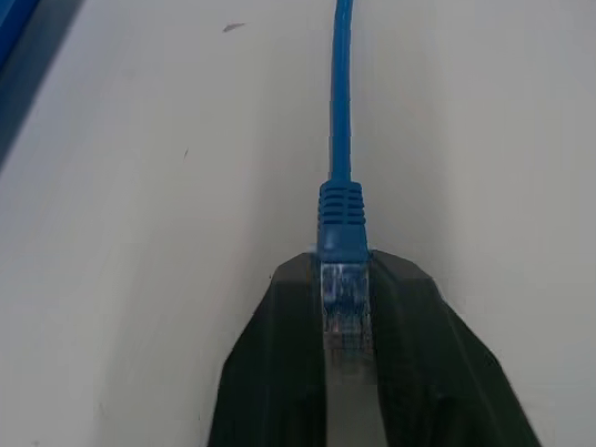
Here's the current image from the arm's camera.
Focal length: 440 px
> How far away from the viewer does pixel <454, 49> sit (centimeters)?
12.1 centimeters
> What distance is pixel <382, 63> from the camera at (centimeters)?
12.2 centimeters
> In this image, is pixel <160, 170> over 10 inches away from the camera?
No
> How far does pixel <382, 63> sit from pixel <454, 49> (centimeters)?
2.0 centimeters
